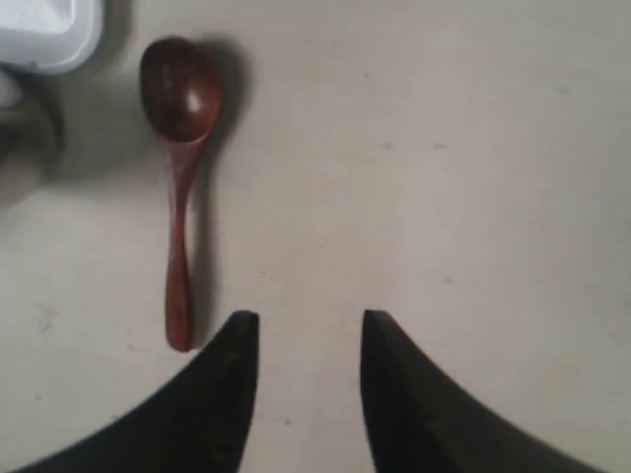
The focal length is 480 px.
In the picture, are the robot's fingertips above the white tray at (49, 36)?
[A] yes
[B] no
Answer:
[B] no
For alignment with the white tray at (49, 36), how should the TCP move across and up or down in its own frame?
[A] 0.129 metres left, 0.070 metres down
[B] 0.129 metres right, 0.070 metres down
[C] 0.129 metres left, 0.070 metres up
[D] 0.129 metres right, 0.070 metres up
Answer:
[C] 0.129 metres left, 0.070 metres up
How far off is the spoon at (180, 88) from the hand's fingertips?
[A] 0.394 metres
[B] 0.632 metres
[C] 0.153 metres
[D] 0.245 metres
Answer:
[C] 0.153 metres
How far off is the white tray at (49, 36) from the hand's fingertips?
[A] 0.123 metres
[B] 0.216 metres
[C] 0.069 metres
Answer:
[B] 0.216 metres
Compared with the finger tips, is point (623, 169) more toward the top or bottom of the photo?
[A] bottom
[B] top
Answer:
[B] top
